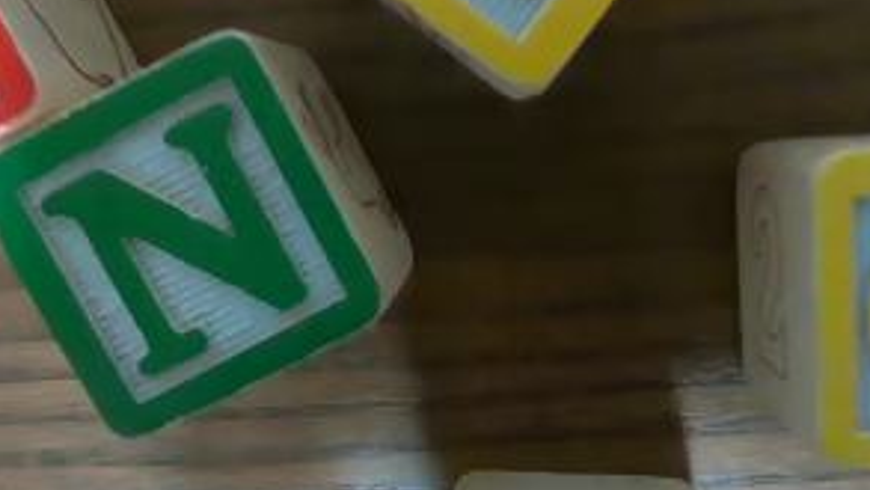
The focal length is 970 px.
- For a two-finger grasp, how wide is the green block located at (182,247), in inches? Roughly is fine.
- approx. 1 inch
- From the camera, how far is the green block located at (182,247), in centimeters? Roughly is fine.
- approx. 9 centimeters
